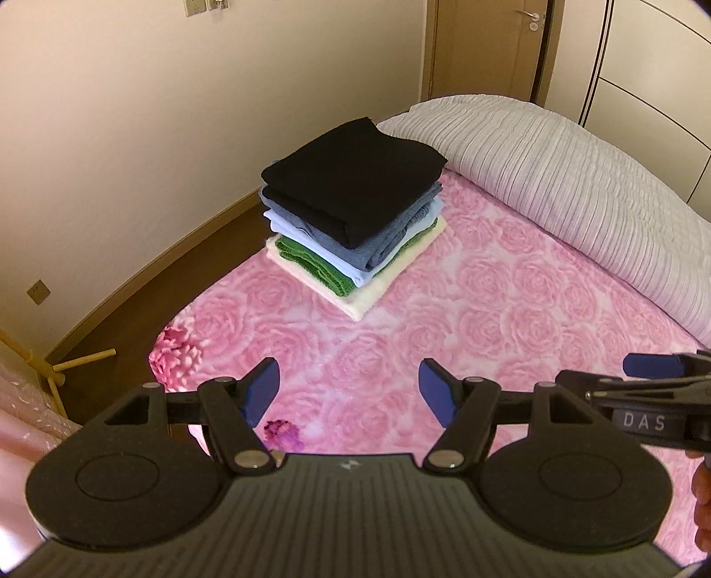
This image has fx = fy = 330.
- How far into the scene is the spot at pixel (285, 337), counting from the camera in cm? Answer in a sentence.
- It's about 53.7cm away.
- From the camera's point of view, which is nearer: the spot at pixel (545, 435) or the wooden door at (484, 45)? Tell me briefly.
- The spot at pixel (545, 435), I think.
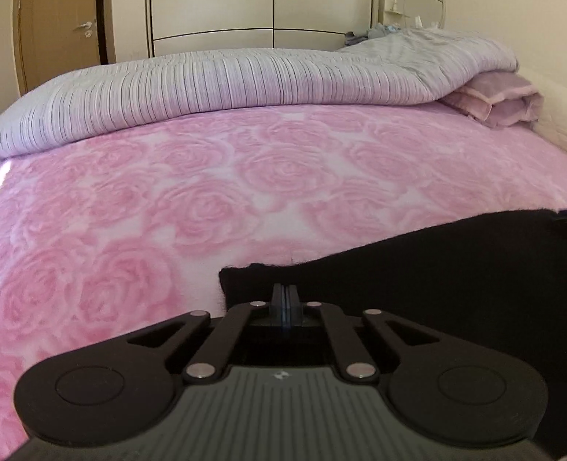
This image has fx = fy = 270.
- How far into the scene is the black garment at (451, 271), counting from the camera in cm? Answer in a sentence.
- It's about 18.2cm away.
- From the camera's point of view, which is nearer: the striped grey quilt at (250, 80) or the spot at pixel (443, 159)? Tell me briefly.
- The spot at pixel (443, 159), I think.
